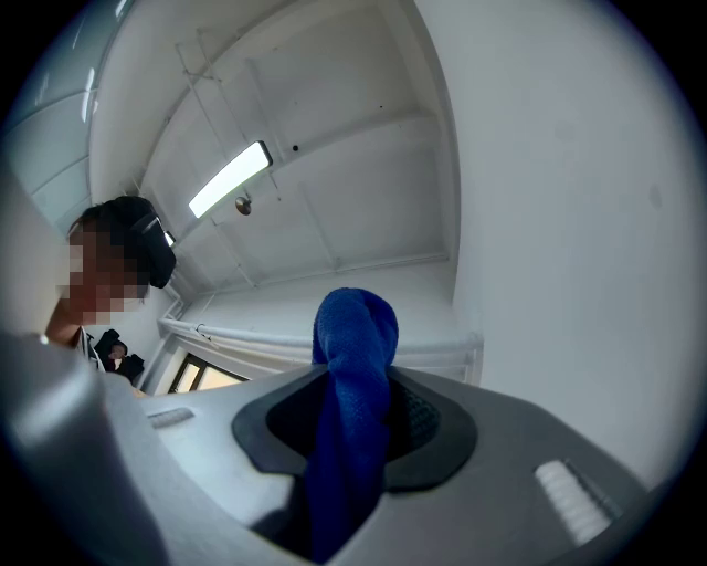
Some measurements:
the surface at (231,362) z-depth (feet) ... 6.2
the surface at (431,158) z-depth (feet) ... 4.1
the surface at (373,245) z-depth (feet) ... 6.4
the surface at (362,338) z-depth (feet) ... 0.3
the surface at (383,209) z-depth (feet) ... 5.4
